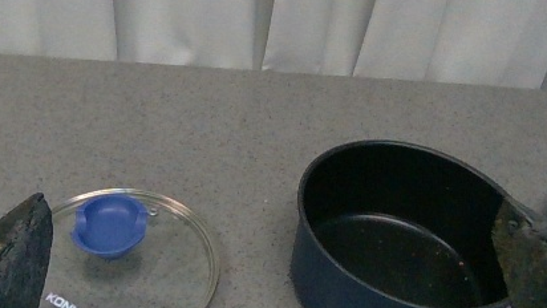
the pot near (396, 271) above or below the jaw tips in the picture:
Below
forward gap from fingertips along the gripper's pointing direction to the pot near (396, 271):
24 centimeters
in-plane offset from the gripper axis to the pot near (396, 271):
Right 14 centimeters, then down 26 centimeters
